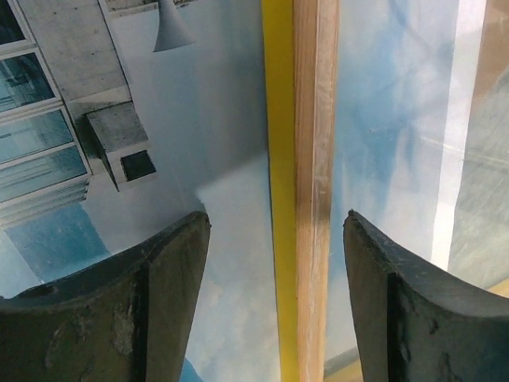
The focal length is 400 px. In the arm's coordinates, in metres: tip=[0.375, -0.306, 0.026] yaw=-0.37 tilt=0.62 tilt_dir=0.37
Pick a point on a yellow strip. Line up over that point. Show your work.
Yellow strip: at (276, 50)
Going straight down, the gripper lands at: (258, 200)
Gap right in the image ≈ 0.004 m
Gap up in the image ≈ 0.059 m
Image right, in the arm's axes = (cos(yaw), sin(yaw)) = (cos(-0.37), sin(-0.37)) = (0.932, -0.362)
Image up, in the arm's axes = (-sin(yaw), cos(yaw)) = (0.362, 0.932)
Move = gap right × image right + gap up × image up = 0.004 × (0.932, -0.362) + 0.059 × (0.362, 0.932) = (0.025, 0.054) m
Target = tip + move = (0.375, -0.306) + (0.025, 0.054) = (0.400, -0.252) m
Distance to move = √(0.025² + 0.054²) = 0.060 m
Lined up before the move (within 0.02 m)? 0.060 ≥ 0.02, so no
